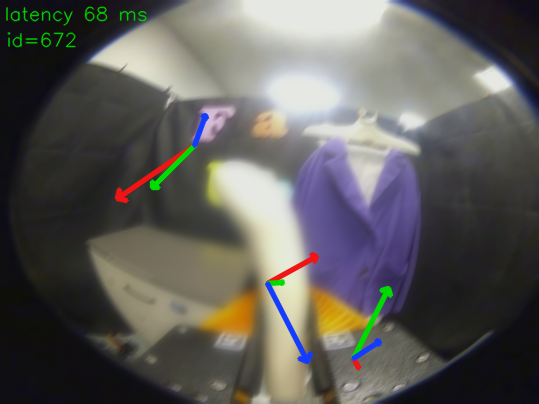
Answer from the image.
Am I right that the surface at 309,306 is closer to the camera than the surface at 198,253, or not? Yes
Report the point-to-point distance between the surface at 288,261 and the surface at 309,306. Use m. My estimate is 0.04 metres.
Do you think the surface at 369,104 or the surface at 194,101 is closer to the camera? Should be the surface at 194,101.
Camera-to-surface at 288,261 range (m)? Looks like 0.11 metres.
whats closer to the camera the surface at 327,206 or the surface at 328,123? The nearer one is the surface at 327,206.
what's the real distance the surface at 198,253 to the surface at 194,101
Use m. Close to 1.23 metres.
